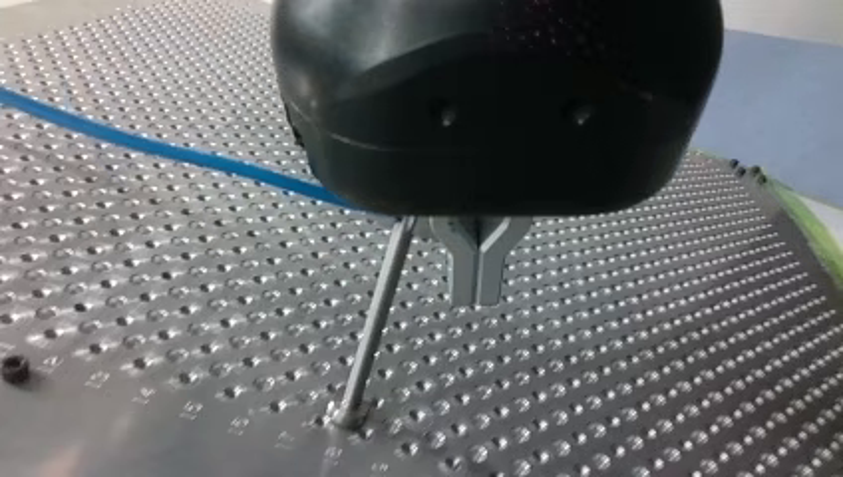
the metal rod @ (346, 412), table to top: 9.9 cm.
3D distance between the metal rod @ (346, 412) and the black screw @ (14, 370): 12.9 cm.
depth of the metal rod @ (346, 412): 26.2 cm.
